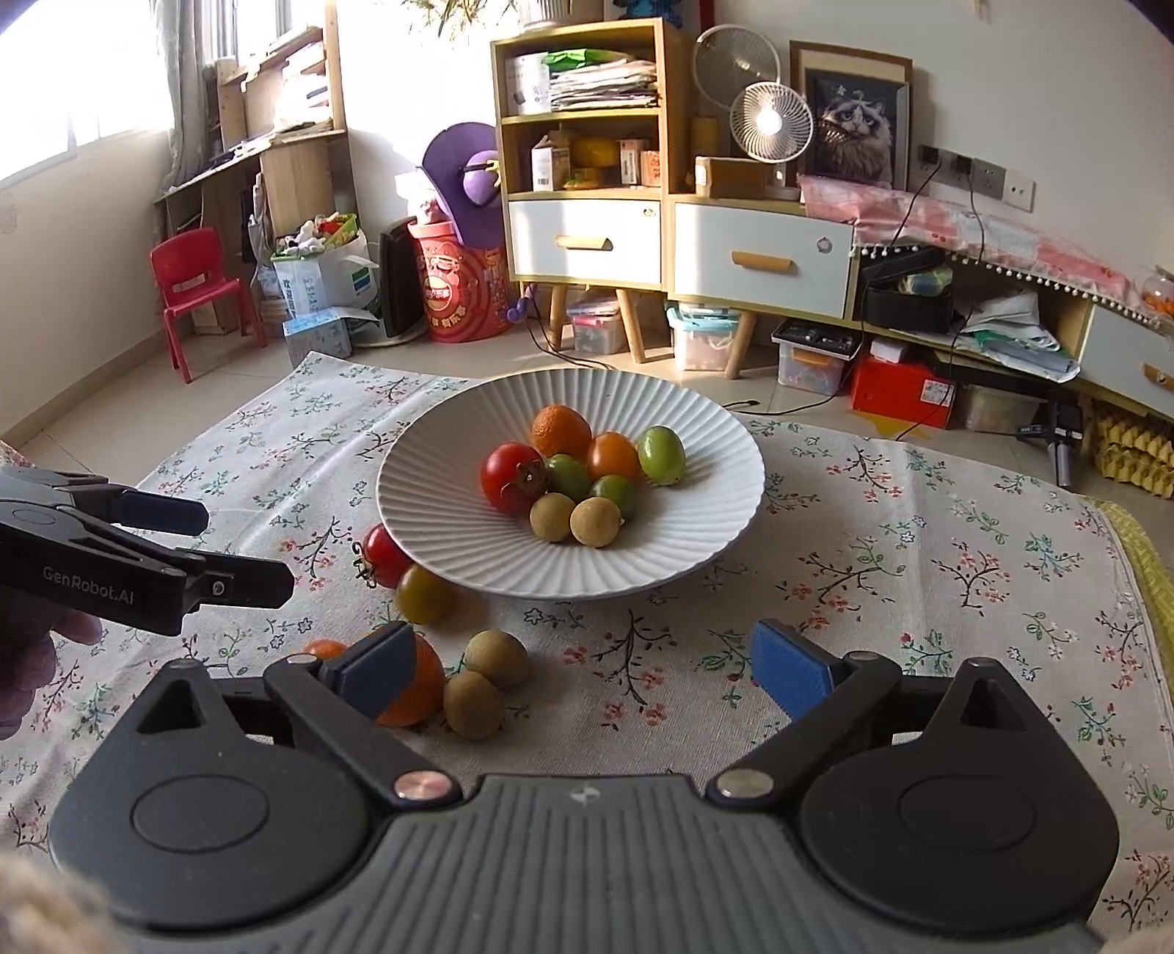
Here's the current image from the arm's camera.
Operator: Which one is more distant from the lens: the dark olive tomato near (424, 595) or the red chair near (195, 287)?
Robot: The red chair is farther.
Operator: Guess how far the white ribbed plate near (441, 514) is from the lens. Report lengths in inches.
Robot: The white ribbed plate near (441, 514) sits about 10.9 in away.
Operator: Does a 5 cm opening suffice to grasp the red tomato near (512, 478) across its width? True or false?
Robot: true
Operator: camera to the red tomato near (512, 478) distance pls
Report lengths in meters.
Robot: Roughly 0.276 m.
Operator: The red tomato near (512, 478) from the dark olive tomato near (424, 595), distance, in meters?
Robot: I'd say 0.074 m.
